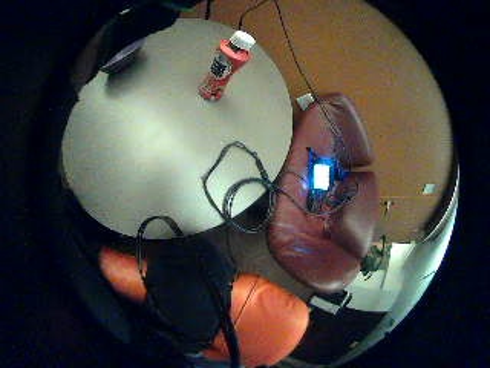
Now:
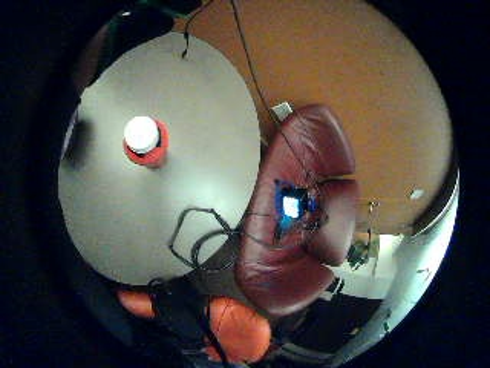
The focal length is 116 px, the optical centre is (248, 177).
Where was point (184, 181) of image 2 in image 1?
[233, 120]
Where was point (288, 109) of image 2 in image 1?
[311, 100]
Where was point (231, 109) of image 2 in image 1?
[271, 83]
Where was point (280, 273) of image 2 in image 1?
[315, 244]
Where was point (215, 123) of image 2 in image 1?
[259, 88]
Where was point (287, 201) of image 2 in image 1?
[317, 168]
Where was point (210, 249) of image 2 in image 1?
[245, 198]
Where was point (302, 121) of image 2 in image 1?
[327, 106]
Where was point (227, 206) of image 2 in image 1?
[265, 157]
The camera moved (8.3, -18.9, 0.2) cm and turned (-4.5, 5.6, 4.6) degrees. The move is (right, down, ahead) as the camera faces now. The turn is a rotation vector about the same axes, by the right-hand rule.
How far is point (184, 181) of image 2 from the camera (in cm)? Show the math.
Same point in image 1: (233, 120)
Lens distortion: too large to triangulate
Depth ≈ 28.1 cm
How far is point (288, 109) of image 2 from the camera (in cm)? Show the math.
Same point in image 1: (311, 100)
Lens distortion: too large to triangulate
Depth ≈ 60.2 cm
